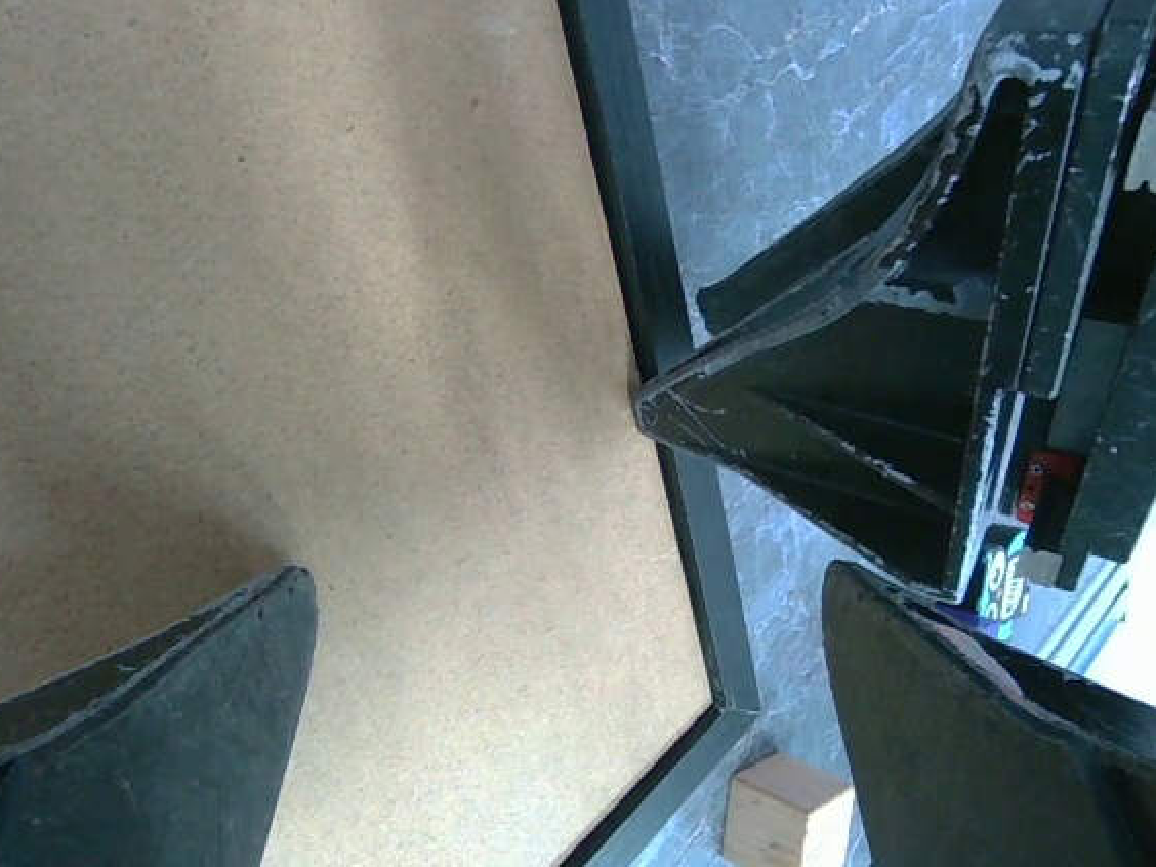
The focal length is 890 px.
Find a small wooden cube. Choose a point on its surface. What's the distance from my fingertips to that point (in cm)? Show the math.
Where the fingertips would meet: pixel (562, 586), depth: about 14.9 cm
Small wooden cube: pixel (786, 831), depth: about 27.7 cm
Ahead = object depth - fingertip depth = 27.7 - 14.9 = 12.8 cm
Right of the fingertips: about 6.8 cm
Down from the fingertips: about 9.3 cm
Total distance = sqrt(ahead^2 + right^2 + down^2) = sqrt(12.8^2 + 6.8^2 + 9.3^2) = 17.2 cm
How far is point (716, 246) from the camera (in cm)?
23.6
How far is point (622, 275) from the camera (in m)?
0.201
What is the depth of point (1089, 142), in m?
0.099
